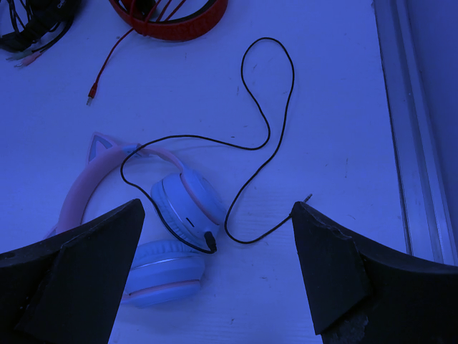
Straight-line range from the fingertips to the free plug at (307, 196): 0.199 m.
